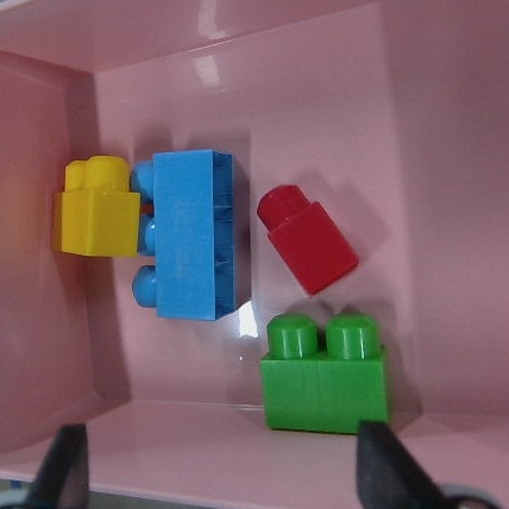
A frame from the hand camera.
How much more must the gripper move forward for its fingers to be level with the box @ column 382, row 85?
approximately 14.8 centimetres
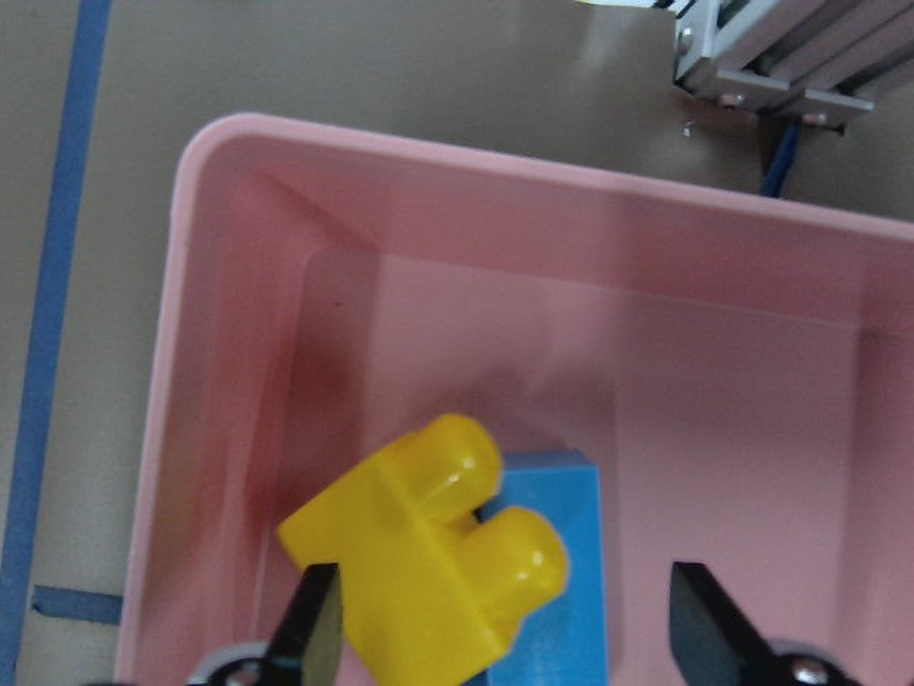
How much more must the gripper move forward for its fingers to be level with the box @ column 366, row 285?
approximately 8.4 centimetres
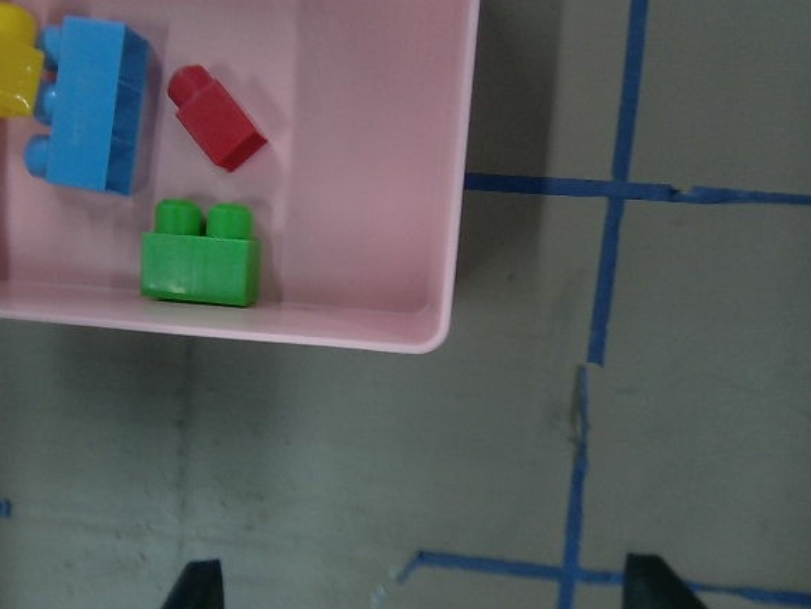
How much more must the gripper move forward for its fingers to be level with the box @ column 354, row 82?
approximately 25.3 centimetres
